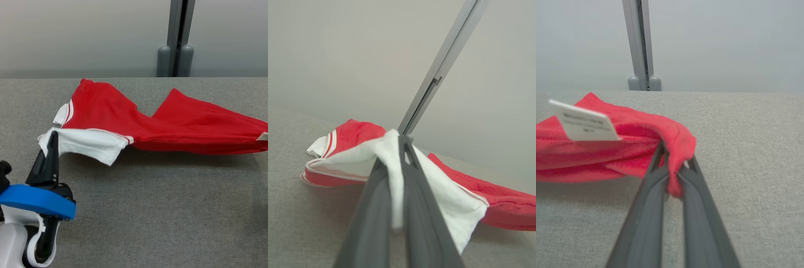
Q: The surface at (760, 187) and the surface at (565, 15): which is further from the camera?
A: The surface at (565, 15).
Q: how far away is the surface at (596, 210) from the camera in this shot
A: 7.9in.
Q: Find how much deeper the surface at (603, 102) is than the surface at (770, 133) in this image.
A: 2.2in.
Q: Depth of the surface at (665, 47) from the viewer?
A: 22.8in.
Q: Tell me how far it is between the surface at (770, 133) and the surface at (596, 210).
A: 9.6in.
